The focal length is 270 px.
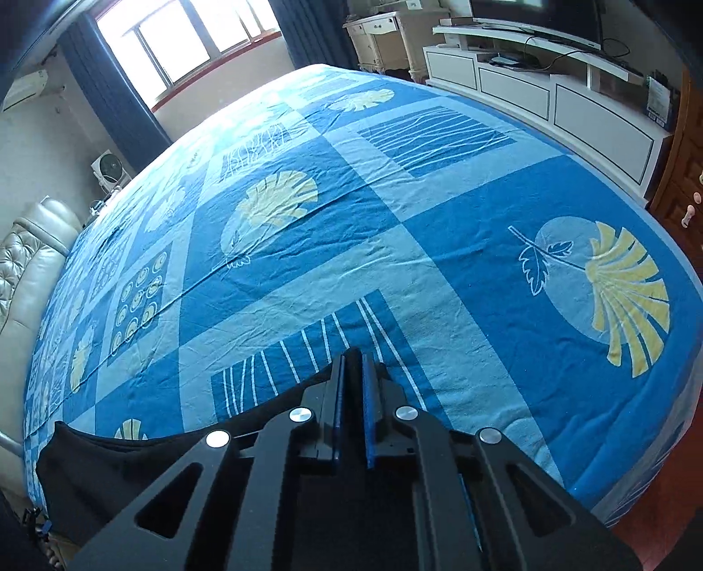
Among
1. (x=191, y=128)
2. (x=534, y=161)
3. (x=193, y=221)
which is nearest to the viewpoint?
(x=534, y=161)

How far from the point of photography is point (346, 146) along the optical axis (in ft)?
1.003

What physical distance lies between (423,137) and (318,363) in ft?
0.902

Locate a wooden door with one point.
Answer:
(686,185)

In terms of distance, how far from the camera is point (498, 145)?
231 mm

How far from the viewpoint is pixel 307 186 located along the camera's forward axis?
0.279 meters

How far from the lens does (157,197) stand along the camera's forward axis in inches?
21.00

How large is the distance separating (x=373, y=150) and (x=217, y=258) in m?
0.216

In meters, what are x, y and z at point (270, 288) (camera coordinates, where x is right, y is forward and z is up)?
(-0.067, 0.211, 0.005)

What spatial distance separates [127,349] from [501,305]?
0.394 metres

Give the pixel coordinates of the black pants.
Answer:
[110,466]

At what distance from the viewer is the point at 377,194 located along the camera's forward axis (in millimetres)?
235

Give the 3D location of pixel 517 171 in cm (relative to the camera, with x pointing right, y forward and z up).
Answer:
(15.8, 20.2, 11.9)

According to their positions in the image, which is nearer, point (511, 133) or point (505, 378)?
point (505, 378)

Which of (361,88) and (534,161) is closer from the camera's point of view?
(534,161)

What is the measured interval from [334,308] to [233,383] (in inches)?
3.67

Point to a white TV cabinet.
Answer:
(549, 97)

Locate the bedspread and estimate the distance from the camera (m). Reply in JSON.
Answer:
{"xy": [440, 229], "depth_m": 0.191}

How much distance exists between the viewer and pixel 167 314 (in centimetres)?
24.5

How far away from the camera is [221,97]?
2.000m

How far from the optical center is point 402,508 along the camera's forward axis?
10.3 cm
